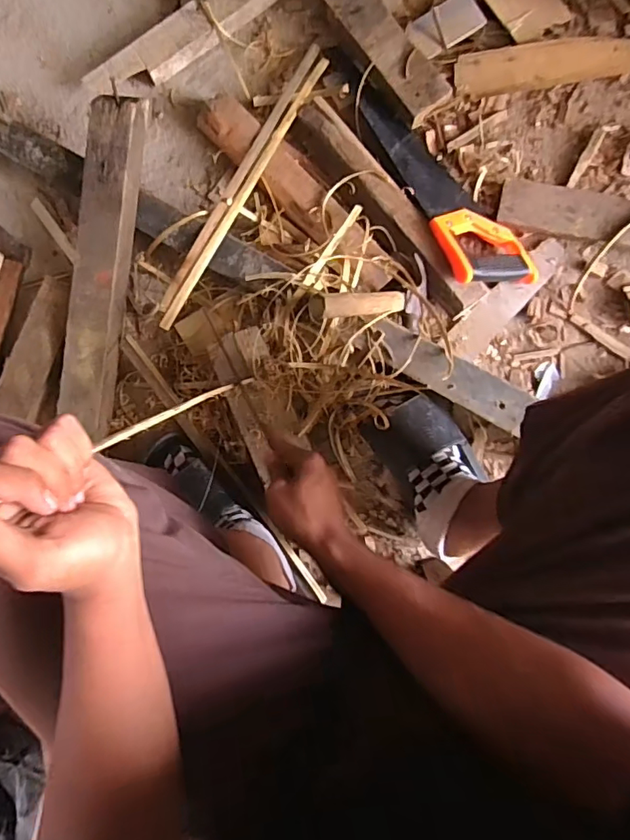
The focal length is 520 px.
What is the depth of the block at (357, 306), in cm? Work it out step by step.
Opposite edges: (308, 308), (405, 303)
Physical size: about 12.2 cm
Size in the image = sqrt((405 - 308)^2 + (308 - 303)^2) = 97 px
Depth = focal length * physical size / size in the image = 520 * 12.2 / 97 = 65.4 cm
